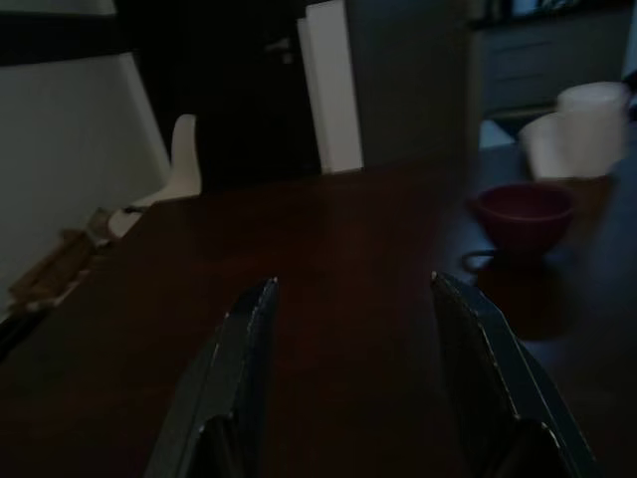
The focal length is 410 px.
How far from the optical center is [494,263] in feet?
1.35

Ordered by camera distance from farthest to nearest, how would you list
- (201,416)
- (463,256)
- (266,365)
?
1. (463,256)
2. (266,365)
3. (201,416)

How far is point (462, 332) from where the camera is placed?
0.293 ft

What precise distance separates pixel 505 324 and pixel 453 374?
0.064ft

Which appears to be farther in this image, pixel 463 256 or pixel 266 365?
pixel 463 256

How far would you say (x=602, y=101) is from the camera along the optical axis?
0.52 meters

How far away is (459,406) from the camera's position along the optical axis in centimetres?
8.9

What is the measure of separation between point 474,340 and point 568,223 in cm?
34.7

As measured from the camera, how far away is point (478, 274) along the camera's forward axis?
40.1cm

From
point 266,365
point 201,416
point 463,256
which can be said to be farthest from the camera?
point 463,256

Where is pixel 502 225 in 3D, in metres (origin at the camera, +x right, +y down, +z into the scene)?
(0.169, -0.012, 0.384)

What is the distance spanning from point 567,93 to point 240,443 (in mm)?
661

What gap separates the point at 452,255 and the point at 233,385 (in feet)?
1.31

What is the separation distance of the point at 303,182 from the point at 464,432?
699 mm

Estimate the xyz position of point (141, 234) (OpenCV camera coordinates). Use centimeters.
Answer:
(-30.1, -0.7, 68.4)

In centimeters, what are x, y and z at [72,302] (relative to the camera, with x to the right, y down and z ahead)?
(-31.2, 8.0, 51.1)

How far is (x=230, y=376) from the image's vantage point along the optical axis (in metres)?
0.07

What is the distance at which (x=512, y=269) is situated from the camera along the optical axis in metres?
0.40

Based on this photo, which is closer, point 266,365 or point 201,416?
point 201,416

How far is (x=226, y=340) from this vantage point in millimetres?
81

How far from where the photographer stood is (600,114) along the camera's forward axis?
0.52 m

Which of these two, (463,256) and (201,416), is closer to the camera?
(201,416)
